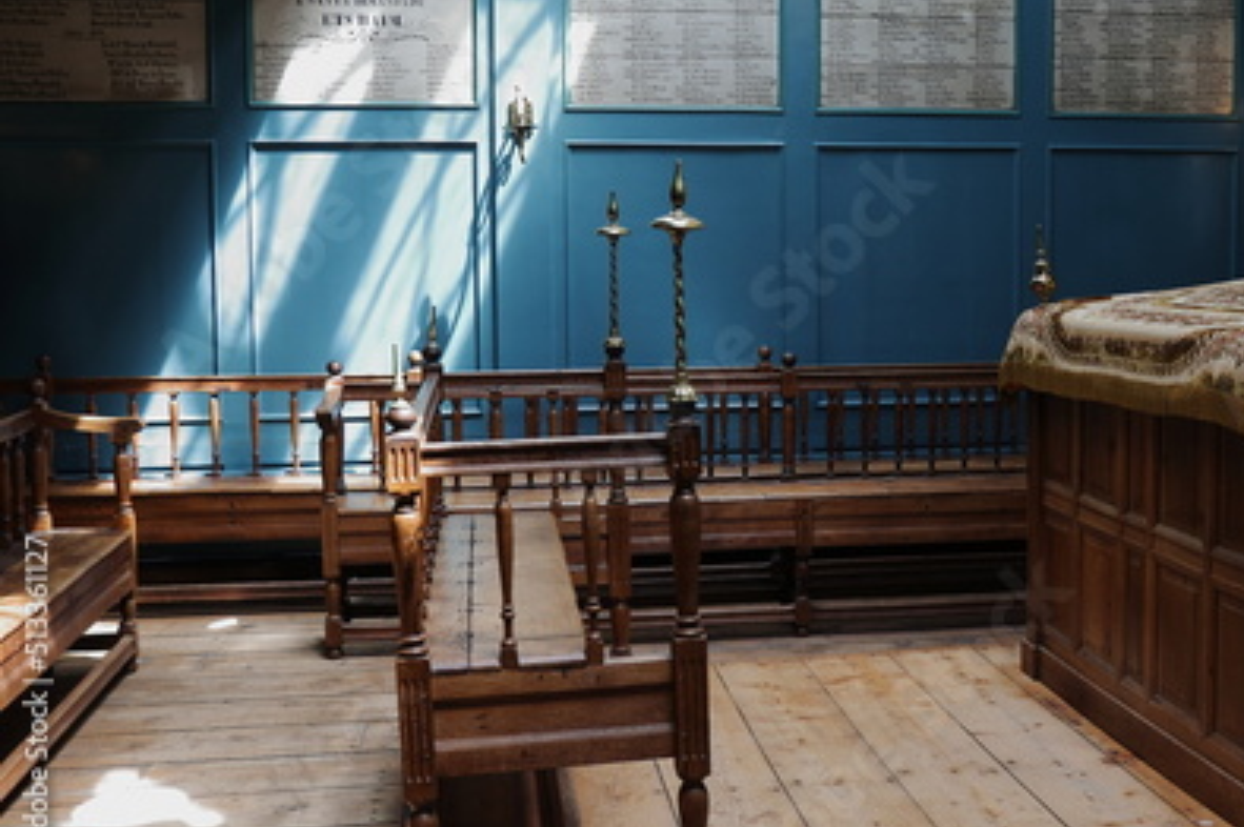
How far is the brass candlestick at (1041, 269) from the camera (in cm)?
544.5
